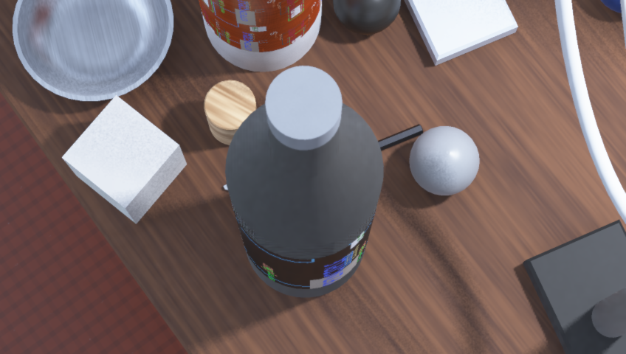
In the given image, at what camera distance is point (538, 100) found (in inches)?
31.77

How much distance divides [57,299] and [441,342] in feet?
2.581

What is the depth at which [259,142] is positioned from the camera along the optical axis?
1.856 feet

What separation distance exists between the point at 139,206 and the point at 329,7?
181mm

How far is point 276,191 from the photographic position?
1.857 ft

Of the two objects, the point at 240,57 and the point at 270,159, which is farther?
the point at 240,57

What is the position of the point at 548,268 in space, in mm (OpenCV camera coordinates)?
(143, 55, 768)

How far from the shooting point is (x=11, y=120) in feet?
4.957

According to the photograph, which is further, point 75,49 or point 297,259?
point 75,49

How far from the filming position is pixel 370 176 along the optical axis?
590 millimetres

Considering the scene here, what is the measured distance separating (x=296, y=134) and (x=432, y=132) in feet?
0.942

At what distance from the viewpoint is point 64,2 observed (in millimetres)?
815

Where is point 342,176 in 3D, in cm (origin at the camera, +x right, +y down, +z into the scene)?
(1.3, 0.0, 56.4)

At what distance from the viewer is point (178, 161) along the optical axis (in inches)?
30.42

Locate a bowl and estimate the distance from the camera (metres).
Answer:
(91, 44), 0.810 metres

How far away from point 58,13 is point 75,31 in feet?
0.054

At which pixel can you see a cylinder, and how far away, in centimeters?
(228, 108), 76.4 centimeters

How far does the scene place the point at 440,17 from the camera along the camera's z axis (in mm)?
803

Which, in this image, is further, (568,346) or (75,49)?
(75,49)
